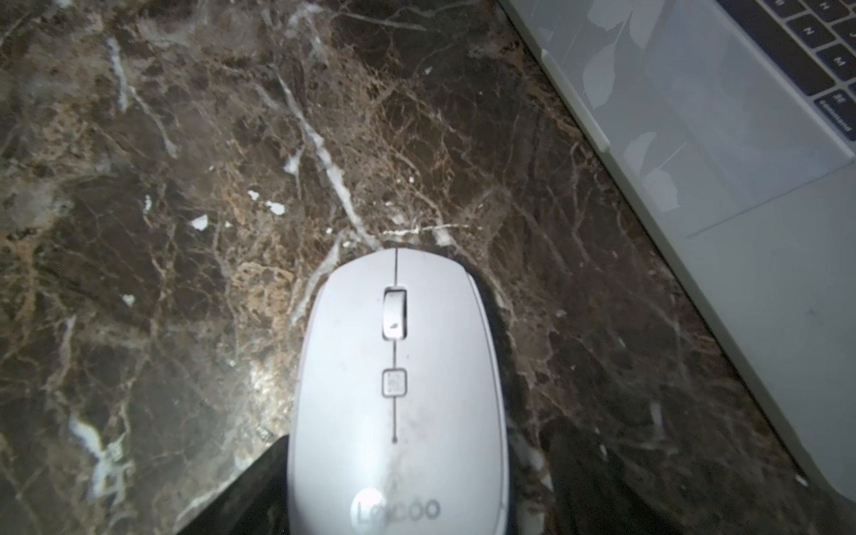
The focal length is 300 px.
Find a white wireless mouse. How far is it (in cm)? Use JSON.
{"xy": [399, 442], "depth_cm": 7.3}
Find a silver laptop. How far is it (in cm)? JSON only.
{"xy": [709, 92], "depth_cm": 12.9}
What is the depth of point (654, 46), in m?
0.137
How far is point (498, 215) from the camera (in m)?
0.121
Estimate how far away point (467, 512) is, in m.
0.069
